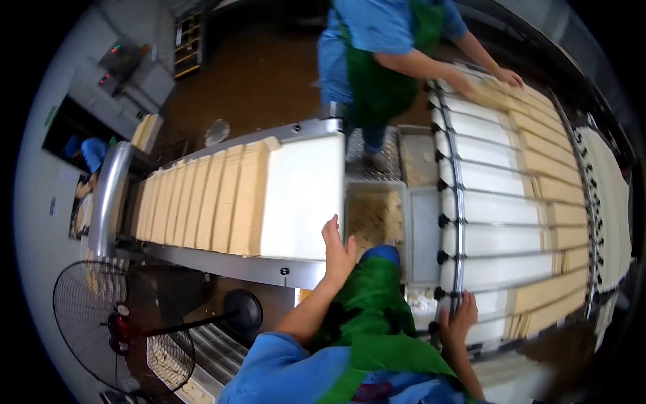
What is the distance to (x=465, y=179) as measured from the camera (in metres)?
0.482

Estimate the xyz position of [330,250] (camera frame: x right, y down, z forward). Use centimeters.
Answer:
(0.1, 9.0, 46.1)

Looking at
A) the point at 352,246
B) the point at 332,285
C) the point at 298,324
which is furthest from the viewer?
the point at 352,246

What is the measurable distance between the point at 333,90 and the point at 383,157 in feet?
2.755

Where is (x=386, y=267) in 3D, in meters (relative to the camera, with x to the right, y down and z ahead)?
(0.181, 0.180, 0.625)

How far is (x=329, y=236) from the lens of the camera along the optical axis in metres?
0.467

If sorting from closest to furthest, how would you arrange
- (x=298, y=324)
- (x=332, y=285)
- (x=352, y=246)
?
(x=298, y=324), (x=332, y=285), (x=352, y=246)

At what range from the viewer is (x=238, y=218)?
614mm

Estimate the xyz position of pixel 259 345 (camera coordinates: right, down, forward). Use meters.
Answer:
(-0.113, 0.216, 0.265)

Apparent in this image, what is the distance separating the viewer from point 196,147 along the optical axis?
1982mm

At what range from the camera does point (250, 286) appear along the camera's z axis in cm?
140.2

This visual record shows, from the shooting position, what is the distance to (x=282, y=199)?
627 millimetres

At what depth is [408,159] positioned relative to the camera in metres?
1.484

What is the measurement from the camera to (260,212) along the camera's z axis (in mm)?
633

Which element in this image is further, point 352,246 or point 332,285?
point 352,246

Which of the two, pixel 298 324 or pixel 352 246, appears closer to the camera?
pixel 298 324

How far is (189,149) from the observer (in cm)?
195.4

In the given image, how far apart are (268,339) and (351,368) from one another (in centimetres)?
14.9

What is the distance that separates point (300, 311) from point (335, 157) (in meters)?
0.439

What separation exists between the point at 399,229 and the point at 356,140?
0.762 m

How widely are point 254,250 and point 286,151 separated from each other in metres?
0.338

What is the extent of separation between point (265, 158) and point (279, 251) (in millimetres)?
318
